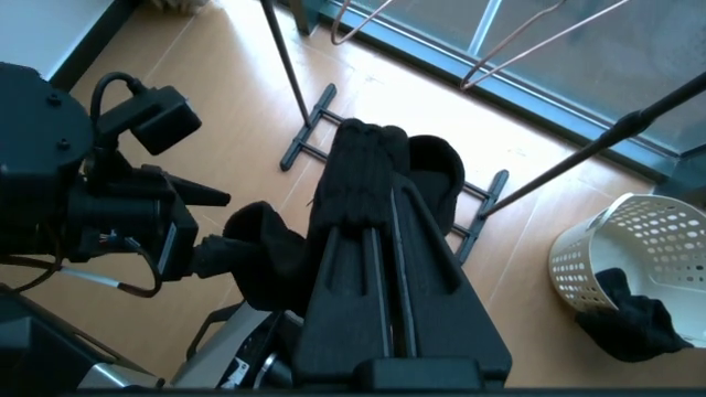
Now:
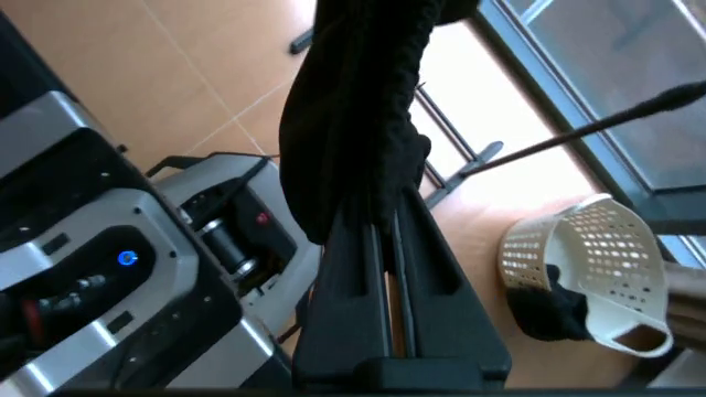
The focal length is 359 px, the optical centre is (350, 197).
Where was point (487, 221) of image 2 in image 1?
[525, 250]
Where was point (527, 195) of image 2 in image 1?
[555, 209]
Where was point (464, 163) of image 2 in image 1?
[479, 204]
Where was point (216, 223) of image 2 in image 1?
[272, 358]
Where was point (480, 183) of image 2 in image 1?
[503, 216]
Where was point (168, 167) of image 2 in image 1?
[212, 323]
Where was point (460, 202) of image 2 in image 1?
[491, 242]
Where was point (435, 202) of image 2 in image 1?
[466, 252]
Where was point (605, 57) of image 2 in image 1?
[566, 60]
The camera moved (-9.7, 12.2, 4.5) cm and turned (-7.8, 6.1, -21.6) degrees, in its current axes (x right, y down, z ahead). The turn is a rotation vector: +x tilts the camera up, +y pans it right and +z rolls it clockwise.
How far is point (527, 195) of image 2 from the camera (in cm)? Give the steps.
Match in image 1: (555, 209)
Lens distortion: small
Without the rotation = (555, 209) rotated by (7.8, -6.1, 21.6) degrees = (498, 225)
Parallax in y = 225 - 195 = 30 px
Pixels from centre = 225 - 197 = 28 px
Depth = (focal length * move down - pixels from centre * move ahead) / parallax = (359 * 12.2 - 28 * 4.5) / 30 = (4379.8 - 126) / 30 = 4253.8 / 30 = 141.8 cm
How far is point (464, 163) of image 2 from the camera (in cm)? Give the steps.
Match in image 1: (479, 204)
Lens distortion: small
Without the rotation = (479, 204) rotated by (7.8, -6.1, 21.6) degrees = (436, 195)
Parallax in y = 195 - 163 = 32 px
Pixels from centre = 195 - 197 = -2 px
Depth = (focal length * move down - pixels from centre * move ahead) / parallax = (359 * 12.2 - (-2) * 4.5) / 32 = (4379.8 - (-9)) / 32 = 4388.8 / 32 = 137.2 cm
